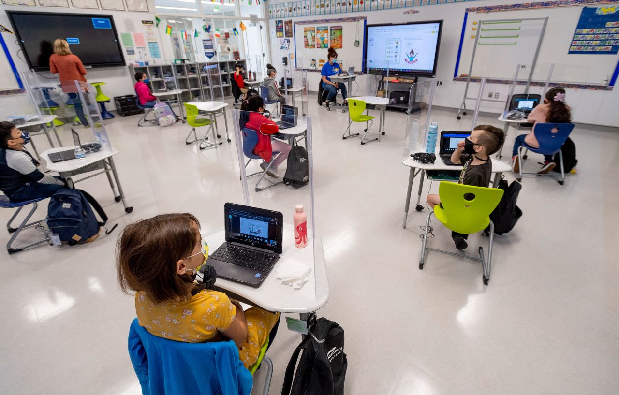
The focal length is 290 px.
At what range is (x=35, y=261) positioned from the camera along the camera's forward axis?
103 inches

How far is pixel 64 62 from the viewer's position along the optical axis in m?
5.84

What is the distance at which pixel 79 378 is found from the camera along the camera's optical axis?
1.68m

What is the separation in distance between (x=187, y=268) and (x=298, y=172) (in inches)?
108

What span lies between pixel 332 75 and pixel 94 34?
19.2 feet

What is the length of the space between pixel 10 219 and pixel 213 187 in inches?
80.5

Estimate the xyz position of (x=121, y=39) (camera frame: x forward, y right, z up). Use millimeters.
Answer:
(7445, -4771, 4003)

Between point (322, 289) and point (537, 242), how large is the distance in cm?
243

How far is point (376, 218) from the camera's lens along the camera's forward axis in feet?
10.2

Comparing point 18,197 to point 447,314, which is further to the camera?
point 18,197

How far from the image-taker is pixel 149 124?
6898 mm

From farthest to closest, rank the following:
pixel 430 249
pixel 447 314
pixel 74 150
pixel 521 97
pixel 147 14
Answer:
pixel 147 14 > pixel 521 97 > pixel 74 150 > pixel 430 249 > pixel 447 314

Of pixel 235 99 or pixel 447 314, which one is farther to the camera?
pixel 235 99

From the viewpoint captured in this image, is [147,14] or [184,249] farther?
[147,14]

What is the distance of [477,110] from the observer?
11.0 feet

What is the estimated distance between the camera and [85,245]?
281cm

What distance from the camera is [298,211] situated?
151 cm

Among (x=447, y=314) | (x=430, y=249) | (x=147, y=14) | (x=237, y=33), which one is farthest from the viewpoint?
(x=237, y=33)

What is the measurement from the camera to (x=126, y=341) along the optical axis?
1.93 metres

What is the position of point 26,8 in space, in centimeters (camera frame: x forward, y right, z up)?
(617, -596, 397)

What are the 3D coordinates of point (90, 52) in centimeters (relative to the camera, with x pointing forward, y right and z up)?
(705, -526, 349)

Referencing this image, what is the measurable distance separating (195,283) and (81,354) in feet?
4.24

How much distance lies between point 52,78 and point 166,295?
8.52 m
